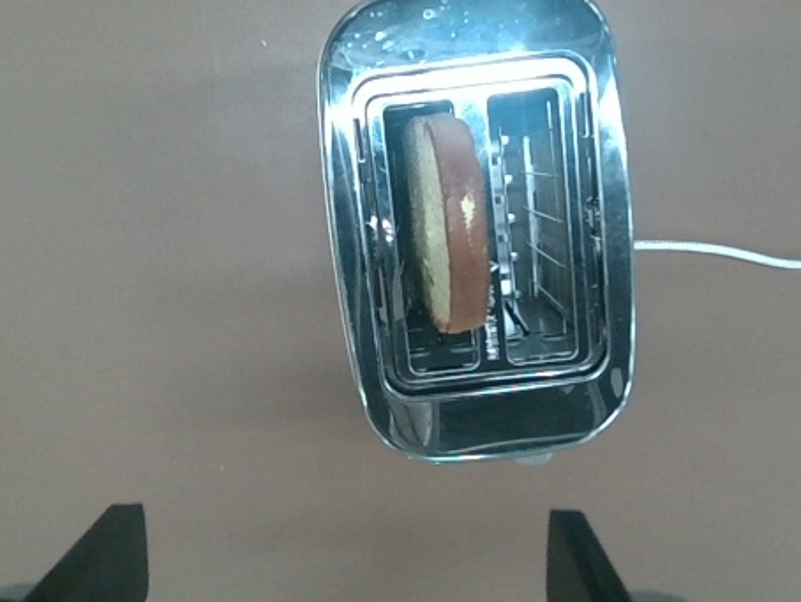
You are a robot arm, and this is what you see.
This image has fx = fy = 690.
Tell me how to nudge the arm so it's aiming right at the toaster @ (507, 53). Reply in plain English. Move the gripper 6.5 cm to the right and 14.7 cm up.
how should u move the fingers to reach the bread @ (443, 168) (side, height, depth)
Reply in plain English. It needs 3.1 cm to the right, 9.0 cm up and 14.5 cm forward.
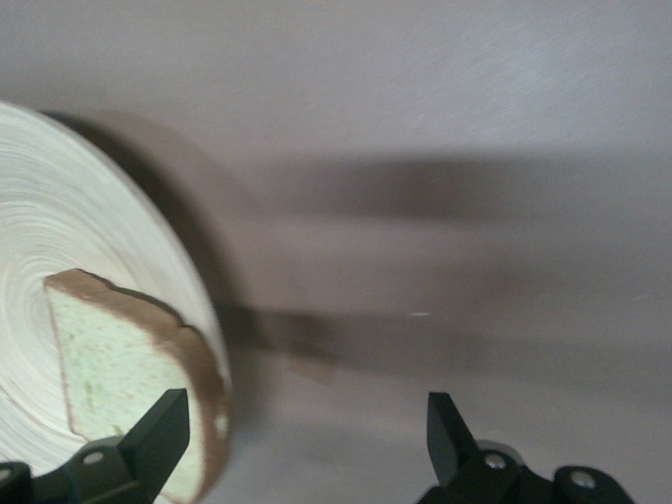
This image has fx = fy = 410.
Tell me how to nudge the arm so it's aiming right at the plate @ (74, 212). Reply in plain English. Move the gripper 15.1 cm to the left and 7.5 cm up.
